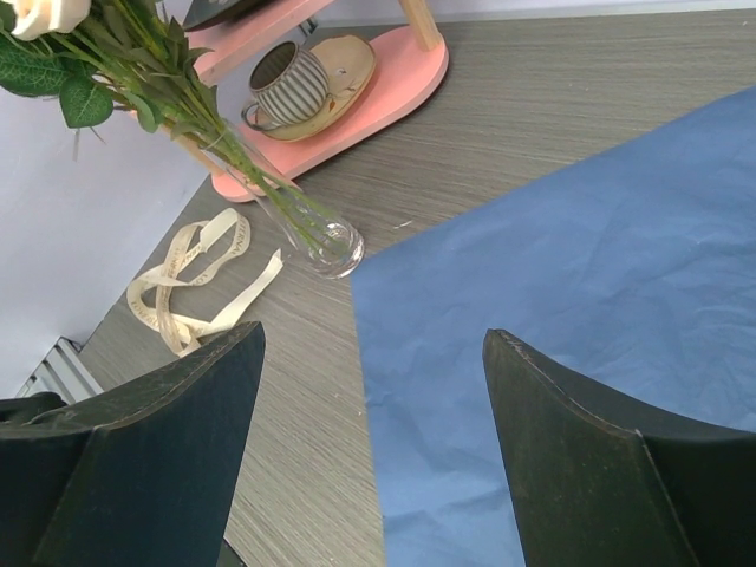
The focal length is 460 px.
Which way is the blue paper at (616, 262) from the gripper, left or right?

Right, judging by the image.

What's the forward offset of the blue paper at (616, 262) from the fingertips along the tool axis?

It's 18.5 centimetres.

